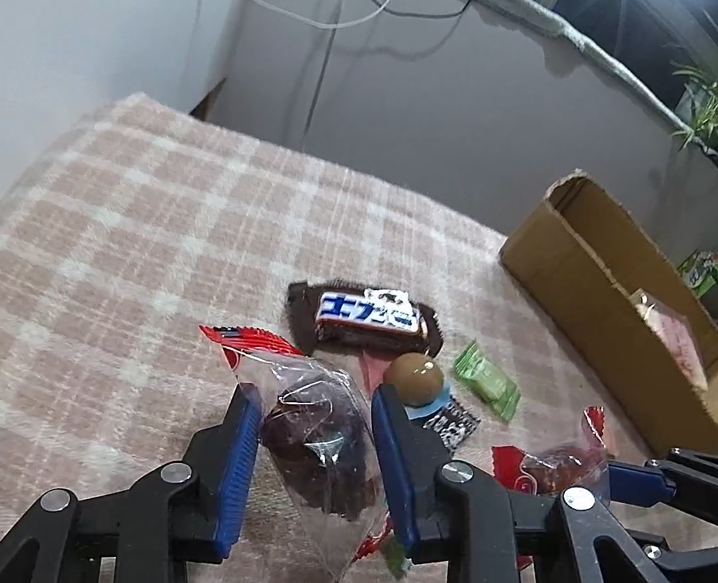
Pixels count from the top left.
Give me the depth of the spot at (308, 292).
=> About 19.6 centimetres from the camera.
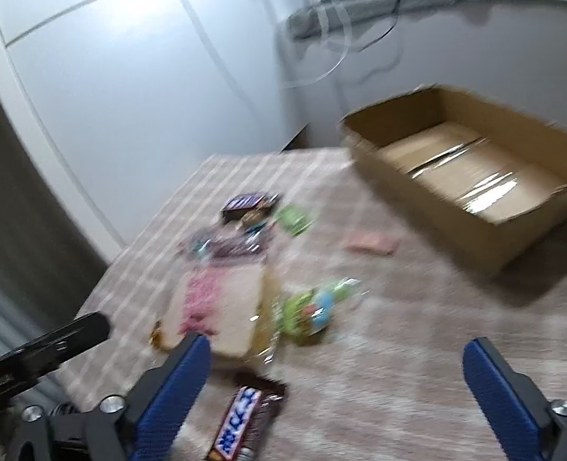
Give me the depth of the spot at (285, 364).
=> About 22.9 centimetres from the camera.
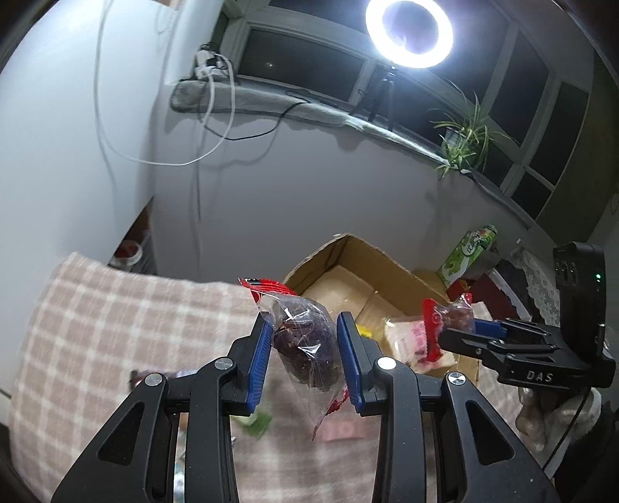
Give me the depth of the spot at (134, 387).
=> About 15.5 centimetres from the camera.
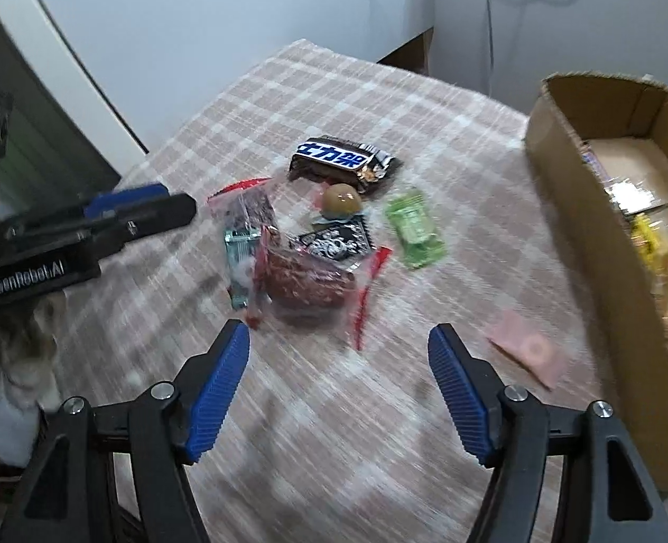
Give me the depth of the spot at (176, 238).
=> About 23.2 centimetres from the camera.
